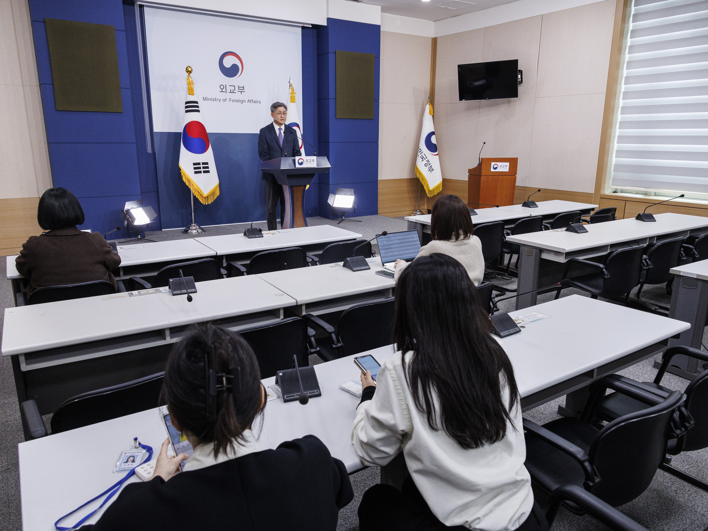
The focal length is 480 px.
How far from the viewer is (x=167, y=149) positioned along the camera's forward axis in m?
7.03

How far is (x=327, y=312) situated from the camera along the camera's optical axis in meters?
2.79

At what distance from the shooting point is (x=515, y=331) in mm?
2069

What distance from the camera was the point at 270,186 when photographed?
6251 mm

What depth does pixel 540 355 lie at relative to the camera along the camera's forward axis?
1.87m

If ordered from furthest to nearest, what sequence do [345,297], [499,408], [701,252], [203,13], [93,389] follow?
[203,13], [701,252], [345,297], [93,389], [499,408]

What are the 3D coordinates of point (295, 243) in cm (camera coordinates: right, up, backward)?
(-47, 17, -386)

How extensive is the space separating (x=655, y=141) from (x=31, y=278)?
7.16 m

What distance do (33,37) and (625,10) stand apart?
24.6ft

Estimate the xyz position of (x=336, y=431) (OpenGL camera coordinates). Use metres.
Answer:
(-0.05, -0.49, -1.43)

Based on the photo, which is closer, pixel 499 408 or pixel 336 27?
pixel 499 408

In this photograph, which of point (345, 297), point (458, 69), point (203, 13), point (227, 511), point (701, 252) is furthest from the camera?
point (458, 69)

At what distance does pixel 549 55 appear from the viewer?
7394 millimetres

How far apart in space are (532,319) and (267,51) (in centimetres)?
672

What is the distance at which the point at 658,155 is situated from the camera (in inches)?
253

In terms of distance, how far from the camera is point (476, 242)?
271 centimetres

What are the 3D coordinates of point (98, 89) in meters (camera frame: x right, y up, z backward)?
(-3.15, 2.16, -6.02)

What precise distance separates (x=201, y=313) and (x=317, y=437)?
1.24 metres

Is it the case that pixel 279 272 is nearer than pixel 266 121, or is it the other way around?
pixel 279 272

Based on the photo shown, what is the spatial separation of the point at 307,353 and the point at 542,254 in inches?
94.4

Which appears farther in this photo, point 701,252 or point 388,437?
point 701,252

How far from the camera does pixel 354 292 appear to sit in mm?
2723

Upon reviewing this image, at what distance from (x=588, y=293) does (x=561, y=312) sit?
2506 mm
